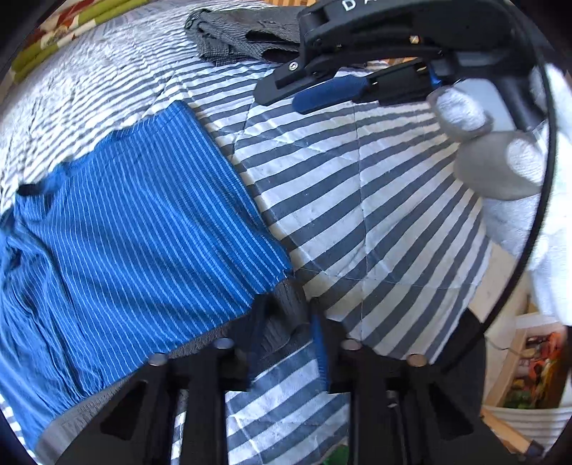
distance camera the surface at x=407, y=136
roughly 19.1 centimeters
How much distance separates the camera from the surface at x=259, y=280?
roughly 11.8 centimeters
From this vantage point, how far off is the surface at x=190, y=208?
roughly 12.2 centimeters
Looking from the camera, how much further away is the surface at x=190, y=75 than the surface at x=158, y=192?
roughly 4.1 centimeters
